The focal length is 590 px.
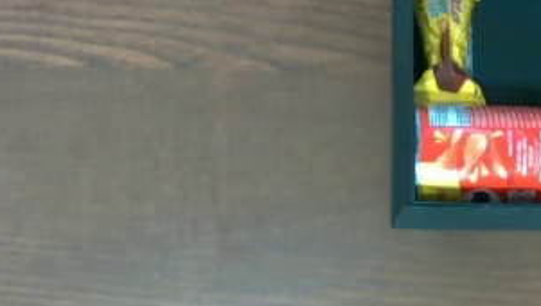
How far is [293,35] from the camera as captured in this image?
0.436 m

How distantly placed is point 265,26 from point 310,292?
19.3 centimetres

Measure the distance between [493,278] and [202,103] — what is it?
23.4cm

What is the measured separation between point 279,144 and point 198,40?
9.6 centimetres

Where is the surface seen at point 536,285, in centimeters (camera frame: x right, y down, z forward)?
(17.8, 8.8, 36.2)

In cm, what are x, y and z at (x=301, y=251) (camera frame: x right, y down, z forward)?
(2.1, 6.5, 38.9)

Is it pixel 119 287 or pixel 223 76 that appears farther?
pixel 223 76

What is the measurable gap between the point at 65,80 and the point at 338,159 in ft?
0.643

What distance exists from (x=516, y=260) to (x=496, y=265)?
1.4cm

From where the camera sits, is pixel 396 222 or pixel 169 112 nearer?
pixel 396 222

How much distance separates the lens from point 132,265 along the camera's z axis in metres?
0.401

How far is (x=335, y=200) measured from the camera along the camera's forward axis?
15.62 inches

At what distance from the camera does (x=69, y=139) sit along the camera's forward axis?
432mm

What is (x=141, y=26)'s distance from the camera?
1.481 feet

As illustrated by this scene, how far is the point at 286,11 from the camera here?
44.3 centimetres

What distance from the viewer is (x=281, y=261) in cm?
38.9

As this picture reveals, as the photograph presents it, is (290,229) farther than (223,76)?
No

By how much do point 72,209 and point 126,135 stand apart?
2.37 inches

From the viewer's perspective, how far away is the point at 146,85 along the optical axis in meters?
0.437

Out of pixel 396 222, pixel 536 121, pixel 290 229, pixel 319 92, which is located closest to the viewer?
pixel 536 121

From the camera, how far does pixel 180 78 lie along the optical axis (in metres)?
0.436

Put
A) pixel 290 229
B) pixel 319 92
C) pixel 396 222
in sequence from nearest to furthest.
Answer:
pixel 396 222
pixel 290 229
pixel 319 92

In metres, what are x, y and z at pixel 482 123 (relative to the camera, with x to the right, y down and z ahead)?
(0.124, -0.018, 0.331)
